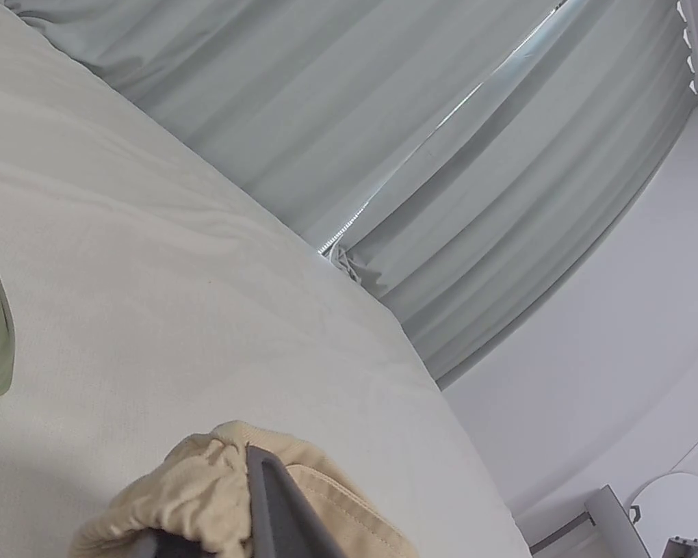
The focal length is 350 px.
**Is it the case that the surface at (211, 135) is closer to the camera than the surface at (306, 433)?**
Nope.

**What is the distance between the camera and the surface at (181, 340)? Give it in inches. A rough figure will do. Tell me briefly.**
12 inches or so.

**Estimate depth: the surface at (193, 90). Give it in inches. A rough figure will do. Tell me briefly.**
Depth: 35 inches.

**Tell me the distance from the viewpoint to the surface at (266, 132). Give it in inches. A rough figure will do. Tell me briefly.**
42 inches or so.

